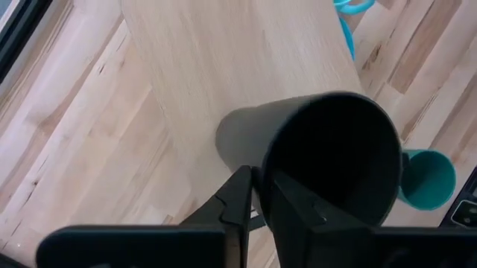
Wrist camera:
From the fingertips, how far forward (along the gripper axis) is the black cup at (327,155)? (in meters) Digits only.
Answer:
0.03
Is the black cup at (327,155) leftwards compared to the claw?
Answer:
no
